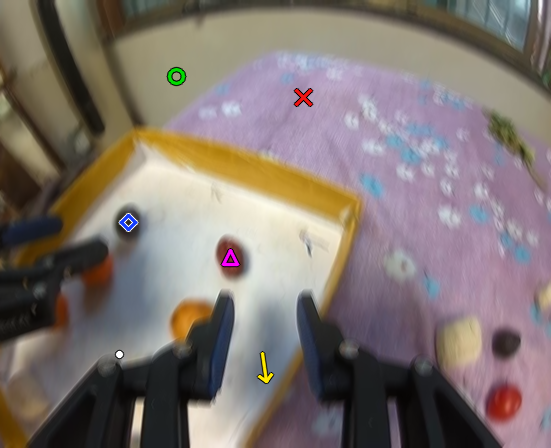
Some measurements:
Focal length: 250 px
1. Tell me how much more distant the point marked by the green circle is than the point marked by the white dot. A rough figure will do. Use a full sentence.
The range offset of the point marked by the green circle beyond the point marked by the white dot is 1120 millimeters.
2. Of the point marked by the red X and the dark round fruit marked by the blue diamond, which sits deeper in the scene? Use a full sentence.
For the point marked by the red X versus the dark round fruit marked by the blue diamond, the deeper object is the point marked by the red X.
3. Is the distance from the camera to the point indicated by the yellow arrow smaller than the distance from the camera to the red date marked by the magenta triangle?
Yes
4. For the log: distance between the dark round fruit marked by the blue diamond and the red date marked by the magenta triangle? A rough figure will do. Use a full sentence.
Taking depth into account, the dark round fruit marked by the blue diamond and the red date marked by the magenta triangle are 94 millimeters apart.
